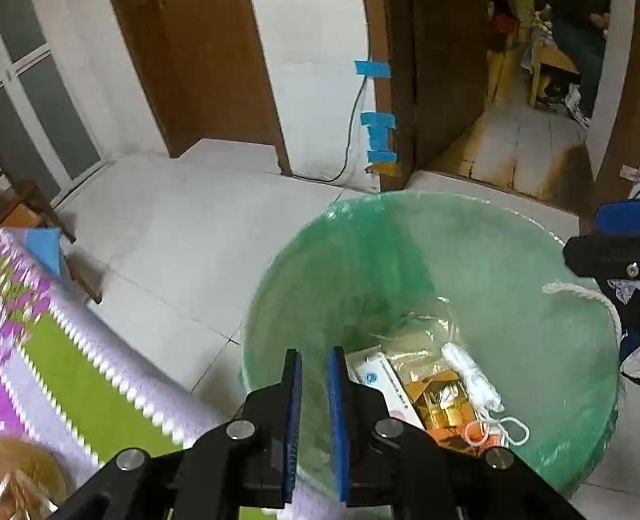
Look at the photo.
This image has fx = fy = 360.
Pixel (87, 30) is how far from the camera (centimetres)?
145.8 cm.
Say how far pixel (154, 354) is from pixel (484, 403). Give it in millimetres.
1073 mm.
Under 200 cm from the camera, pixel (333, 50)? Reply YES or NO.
YES.
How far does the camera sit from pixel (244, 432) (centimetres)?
7.5 cm.
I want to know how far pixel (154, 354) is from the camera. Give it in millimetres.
1062 mm.
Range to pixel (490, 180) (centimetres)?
142.1 cm.
